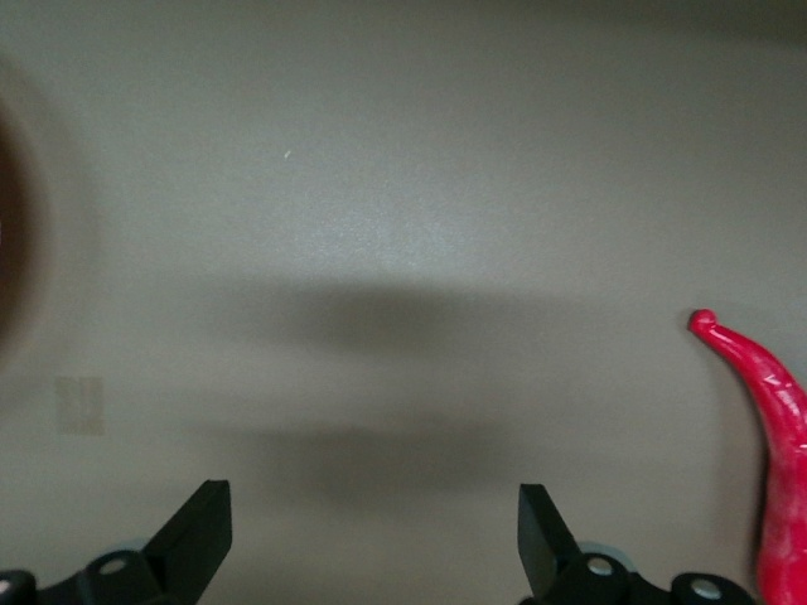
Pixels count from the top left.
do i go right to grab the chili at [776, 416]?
Yes.
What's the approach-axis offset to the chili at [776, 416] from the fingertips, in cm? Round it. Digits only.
7
